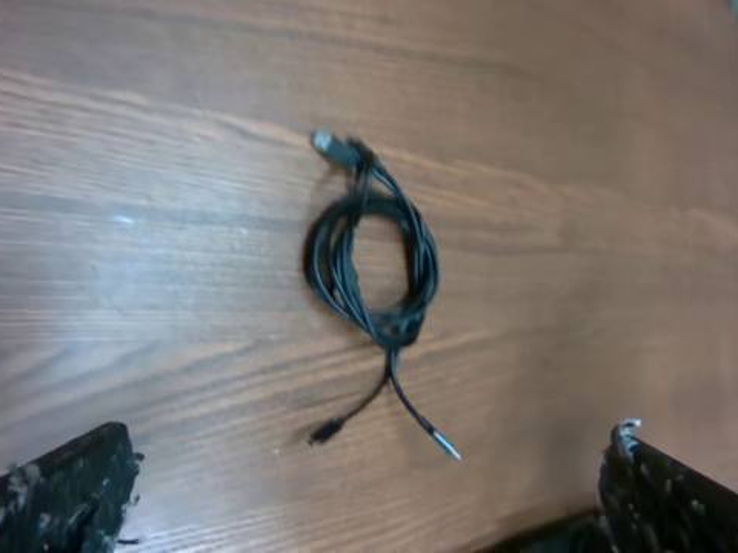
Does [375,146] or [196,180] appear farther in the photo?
[375,146]

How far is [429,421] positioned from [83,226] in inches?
12.28

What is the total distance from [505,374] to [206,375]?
29.3 centimetres

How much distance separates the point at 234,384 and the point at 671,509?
31.6 centimetres

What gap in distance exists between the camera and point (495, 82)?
0.52 m

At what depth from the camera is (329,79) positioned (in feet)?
1.35

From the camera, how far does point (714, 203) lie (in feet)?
2.50

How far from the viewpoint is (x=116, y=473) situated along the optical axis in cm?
9.0

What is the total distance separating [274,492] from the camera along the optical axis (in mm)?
365

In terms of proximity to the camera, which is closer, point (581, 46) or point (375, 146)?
point (375, 146)

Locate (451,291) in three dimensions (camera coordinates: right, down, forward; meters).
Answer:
(0.077, 0.014, 0.467)

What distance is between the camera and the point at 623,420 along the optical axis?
23.69 inches

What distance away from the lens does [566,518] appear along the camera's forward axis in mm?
536

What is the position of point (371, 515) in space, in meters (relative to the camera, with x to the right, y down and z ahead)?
(0.002, 0.195, 0.407)

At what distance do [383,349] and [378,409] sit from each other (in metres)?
0.05

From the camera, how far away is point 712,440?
0.72 metres

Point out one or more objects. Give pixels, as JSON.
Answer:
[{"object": "cables", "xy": [372, 263]}]

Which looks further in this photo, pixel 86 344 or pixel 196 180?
pixel 196 180
